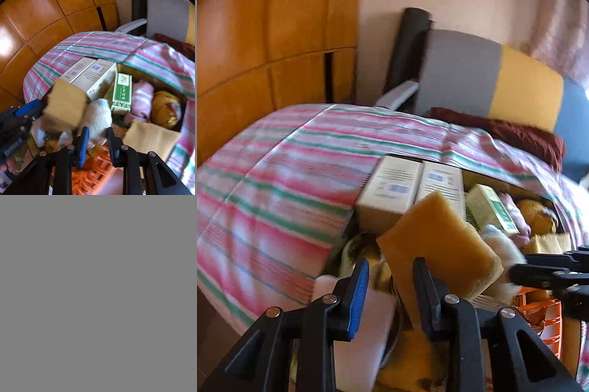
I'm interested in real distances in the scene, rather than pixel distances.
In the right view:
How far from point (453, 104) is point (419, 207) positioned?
914 mm

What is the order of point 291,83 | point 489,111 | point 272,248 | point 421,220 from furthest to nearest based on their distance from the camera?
point 489,111
point 291,83
point 272,248
point 421,220

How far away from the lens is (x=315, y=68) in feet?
2.48

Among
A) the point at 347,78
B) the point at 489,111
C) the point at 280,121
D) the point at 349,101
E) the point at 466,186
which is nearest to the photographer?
the point at 466,186

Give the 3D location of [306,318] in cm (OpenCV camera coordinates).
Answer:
(-3.3, 4.6, 5.6)

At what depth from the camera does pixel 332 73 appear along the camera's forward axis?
87.1 cm

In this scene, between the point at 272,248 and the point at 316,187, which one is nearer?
the point at 272,248

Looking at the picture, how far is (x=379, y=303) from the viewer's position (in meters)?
0.12

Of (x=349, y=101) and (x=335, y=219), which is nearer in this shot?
(x=335, y=219)

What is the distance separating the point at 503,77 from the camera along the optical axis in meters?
0.68

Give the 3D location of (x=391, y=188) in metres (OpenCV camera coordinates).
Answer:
(-0.002, -0.007, 0.201)

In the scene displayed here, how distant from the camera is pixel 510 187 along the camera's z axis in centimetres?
24.4

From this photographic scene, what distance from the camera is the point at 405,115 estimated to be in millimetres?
468

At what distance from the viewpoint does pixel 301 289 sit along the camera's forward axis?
16.3 centimetres

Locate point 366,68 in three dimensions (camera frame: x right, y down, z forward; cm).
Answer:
(-17.6, -89.1, 111.2)

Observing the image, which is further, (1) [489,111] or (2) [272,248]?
(1) [489,111]

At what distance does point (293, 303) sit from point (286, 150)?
29.3 cm

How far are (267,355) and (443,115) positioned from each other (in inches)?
37.84

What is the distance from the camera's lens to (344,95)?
3.551ft

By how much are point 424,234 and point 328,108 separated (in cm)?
50.3

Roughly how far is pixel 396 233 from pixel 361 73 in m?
1.37

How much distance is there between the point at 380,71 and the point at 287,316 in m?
1.38

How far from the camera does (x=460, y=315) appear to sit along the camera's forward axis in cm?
5.9
